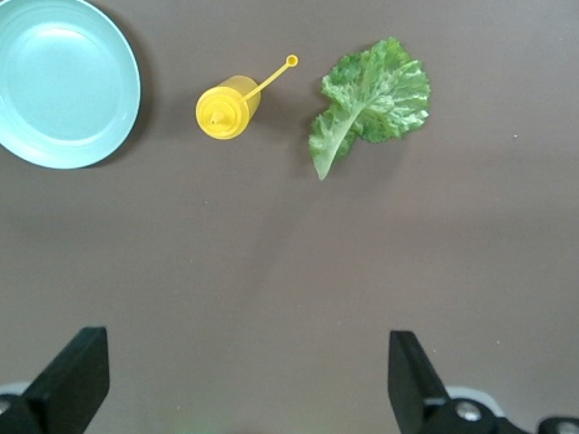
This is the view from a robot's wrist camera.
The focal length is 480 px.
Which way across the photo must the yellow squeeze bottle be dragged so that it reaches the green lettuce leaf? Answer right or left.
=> Right
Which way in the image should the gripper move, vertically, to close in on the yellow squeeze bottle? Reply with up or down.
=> Up
